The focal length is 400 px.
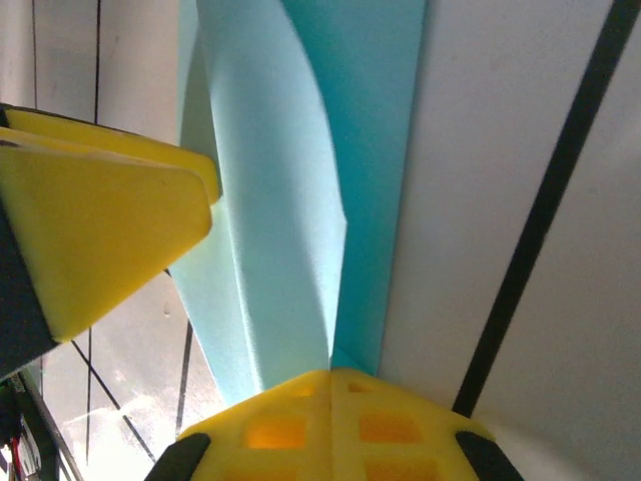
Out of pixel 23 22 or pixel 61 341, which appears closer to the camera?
pixel 61 341

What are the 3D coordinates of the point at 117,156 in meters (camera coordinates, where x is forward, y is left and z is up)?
(0.080, 0.041, 0.018)

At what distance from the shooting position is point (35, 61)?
0.244 m

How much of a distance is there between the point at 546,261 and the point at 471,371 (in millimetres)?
27

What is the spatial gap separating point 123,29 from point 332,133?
4.98 inches

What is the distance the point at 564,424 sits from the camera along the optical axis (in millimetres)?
69

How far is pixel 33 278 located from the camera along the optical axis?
66mm

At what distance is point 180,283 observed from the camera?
15.1 centimetres

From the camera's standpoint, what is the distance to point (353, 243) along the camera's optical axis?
0.093m

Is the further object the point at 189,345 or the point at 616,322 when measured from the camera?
the point at 189,345

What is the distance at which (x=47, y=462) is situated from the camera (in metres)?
0.315

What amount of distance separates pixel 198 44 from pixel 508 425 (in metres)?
0.137

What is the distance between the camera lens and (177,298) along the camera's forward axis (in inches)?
6.17

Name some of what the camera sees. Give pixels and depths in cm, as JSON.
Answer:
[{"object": "paper", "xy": [280, 200], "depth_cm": 10.1}]

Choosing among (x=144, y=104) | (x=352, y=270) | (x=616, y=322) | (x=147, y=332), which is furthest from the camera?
(x=147, y=332)

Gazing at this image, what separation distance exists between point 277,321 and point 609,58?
0.088 metres

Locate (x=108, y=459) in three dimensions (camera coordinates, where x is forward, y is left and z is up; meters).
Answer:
(0.234, 0.126, -0.128)

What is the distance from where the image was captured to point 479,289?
77 mm
